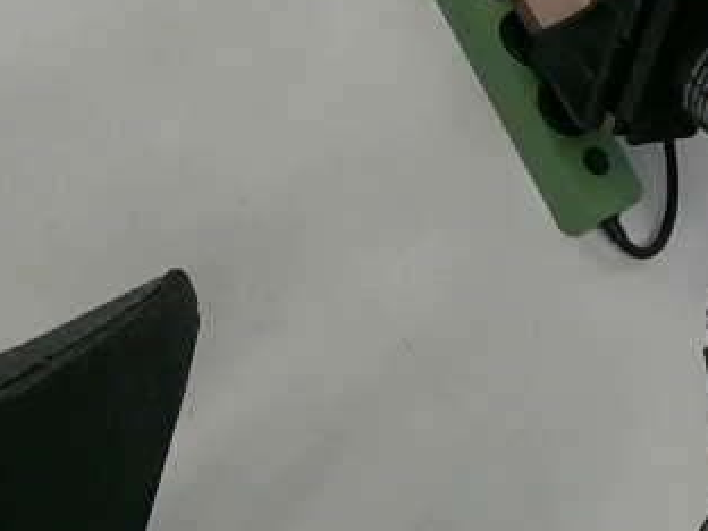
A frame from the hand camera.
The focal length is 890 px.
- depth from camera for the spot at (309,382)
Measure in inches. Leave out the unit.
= 16.4
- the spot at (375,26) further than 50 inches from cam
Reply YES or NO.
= NO.
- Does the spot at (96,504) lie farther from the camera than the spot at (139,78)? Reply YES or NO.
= NO.
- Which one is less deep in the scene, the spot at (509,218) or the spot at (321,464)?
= spot at (321,464)
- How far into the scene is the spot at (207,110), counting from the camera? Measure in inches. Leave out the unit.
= 17.3
